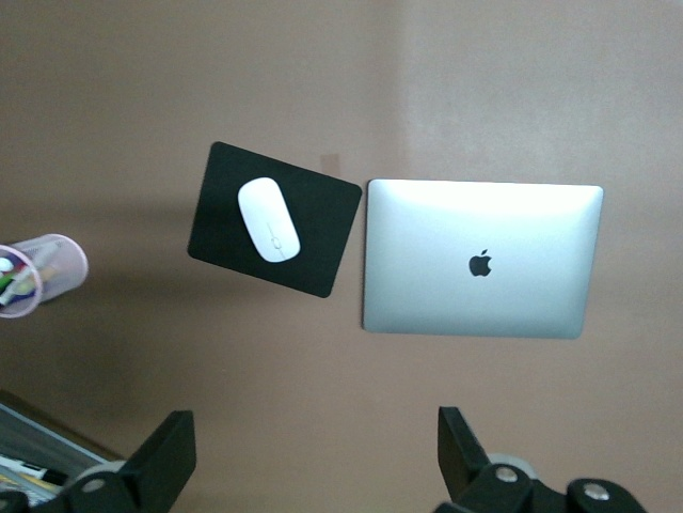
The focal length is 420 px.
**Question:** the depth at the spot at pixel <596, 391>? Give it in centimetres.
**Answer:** 59.6

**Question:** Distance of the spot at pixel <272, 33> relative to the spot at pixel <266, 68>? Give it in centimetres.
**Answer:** 4.2

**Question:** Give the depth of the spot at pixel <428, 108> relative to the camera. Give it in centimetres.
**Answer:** 51.9

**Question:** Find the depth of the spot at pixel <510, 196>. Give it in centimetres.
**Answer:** 53.2

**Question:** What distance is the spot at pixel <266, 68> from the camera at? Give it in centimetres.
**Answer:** 51.6

